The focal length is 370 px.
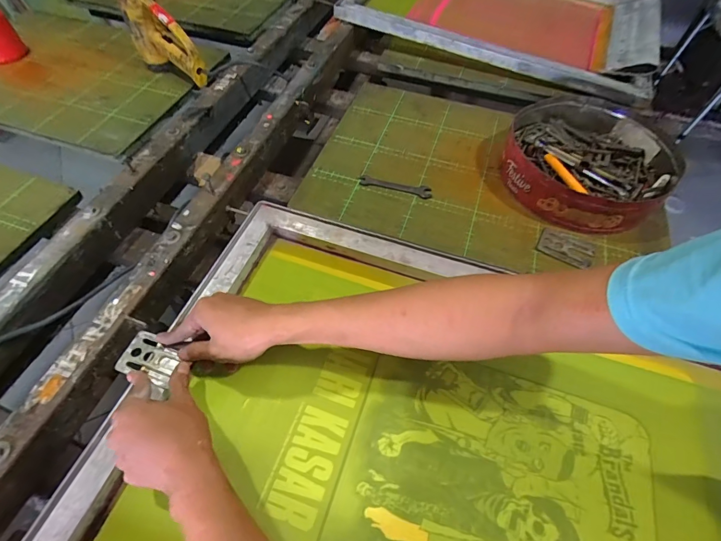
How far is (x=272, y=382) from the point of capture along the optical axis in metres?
0.453

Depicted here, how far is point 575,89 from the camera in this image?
0.794 metres

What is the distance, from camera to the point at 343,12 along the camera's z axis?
83.6 cm

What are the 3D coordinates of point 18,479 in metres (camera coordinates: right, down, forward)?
(-0.352, 0.215, 0.385)

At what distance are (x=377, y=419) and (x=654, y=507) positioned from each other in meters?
0.298

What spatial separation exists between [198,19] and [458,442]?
3.624 feet

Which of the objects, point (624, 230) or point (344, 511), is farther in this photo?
point (624, 230)

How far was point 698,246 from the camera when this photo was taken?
0.256 m

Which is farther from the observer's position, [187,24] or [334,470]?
[187,24]

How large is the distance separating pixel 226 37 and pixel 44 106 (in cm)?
43.1

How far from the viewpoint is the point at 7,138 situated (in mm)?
710

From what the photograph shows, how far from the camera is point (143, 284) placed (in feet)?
1.564

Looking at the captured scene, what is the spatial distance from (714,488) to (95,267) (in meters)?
0.821

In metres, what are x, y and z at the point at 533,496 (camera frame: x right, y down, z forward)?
(0.181, 0.236, 0.392)

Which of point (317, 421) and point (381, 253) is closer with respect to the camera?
point (317, 421)

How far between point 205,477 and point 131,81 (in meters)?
0.827

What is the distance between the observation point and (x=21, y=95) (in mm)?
752

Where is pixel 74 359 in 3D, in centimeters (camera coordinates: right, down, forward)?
(-32.3, 10.0, 42.2)

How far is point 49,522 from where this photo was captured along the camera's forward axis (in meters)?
0.352

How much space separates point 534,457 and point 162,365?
43.3 centimetres

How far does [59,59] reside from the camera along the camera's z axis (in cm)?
81.8

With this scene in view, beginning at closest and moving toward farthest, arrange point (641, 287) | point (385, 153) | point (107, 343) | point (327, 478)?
point (641, 287) < point (327, 478) < point (107, 343) < point (385, 153)

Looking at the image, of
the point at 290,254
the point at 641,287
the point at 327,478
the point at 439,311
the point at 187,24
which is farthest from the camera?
the point at 187,24
